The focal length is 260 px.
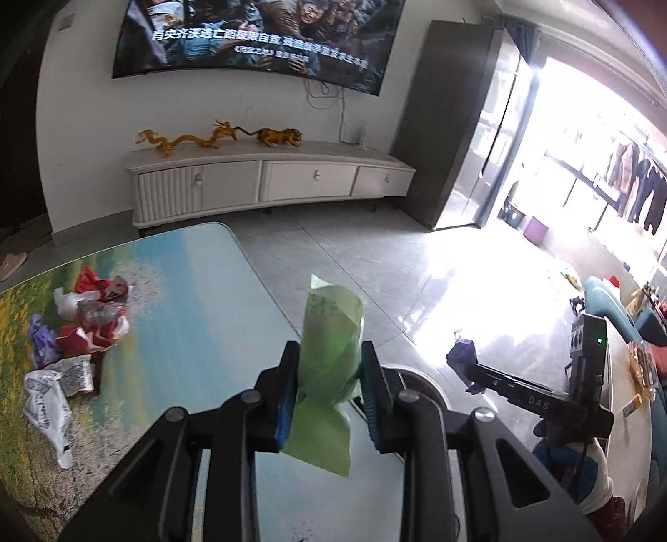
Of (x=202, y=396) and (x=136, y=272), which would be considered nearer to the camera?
(x=202, y=396)

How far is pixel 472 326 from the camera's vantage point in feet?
3.688

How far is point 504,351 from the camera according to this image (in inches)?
40.77

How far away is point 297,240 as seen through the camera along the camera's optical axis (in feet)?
4.306

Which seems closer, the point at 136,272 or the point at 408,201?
the point at 136,272

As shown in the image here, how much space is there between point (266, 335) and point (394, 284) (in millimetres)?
1012

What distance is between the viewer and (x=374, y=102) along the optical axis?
1.469m

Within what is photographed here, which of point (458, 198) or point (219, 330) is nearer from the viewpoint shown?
point (219, 330)

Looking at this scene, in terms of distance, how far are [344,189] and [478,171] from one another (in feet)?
3.754

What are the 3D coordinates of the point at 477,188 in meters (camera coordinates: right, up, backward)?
(1.264, 0.787, -1.824)

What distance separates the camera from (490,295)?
1.393 meters

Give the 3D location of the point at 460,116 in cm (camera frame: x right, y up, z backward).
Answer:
(89.4, 112.8, -131.9)

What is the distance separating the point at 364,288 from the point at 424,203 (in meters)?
1.062

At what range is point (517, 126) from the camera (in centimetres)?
155.1

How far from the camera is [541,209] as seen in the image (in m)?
2.625

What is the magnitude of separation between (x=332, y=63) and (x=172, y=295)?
1468 millimetres

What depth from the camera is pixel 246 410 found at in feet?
0.220

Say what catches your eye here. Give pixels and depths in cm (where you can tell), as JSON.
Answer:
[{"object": "purple wad", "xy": [461, 355], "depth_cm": 23.5}, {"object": "purple scrap", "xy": [41, 345]}, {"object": "table", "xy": [199, 300], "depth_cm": 30.0}, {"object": "pale green paper wrapper", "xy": [329, 345], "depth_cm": 9.2}, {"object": "printed white bag", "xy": [46, 400]}, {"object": "white TV cabinet", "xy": [267, 183], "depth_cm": 118.6}]
